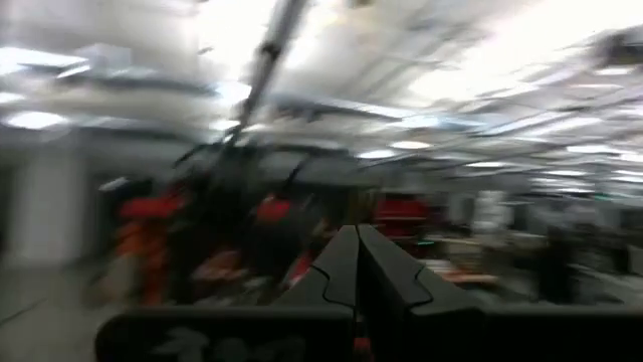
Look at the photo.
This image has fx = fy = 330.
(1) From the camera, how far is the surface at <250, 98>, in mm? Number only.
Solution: 2817
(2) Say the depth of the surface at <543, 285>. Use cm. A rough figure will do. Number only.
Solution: 345
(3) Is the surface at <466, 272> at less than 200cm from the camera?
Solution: No.
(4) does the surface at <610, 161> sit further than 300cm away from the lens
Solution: Yes.
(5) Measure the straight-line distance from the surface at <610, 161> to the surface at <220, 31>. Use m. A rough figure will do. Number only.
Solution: 4.99
